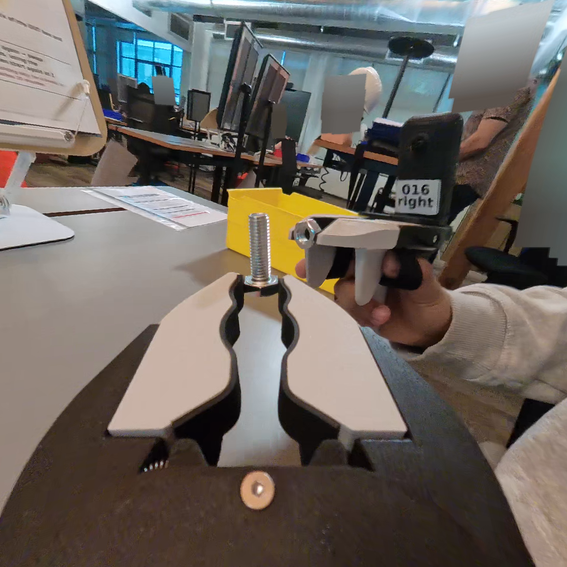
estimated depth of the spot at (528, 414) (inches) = 12.6
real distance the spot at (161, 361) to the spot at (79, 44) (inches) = 20.2
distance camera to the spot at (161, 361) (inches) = 3.0
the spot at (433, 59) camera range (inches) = 212.0
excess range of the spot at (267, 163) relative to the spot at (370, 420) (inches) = 124.3
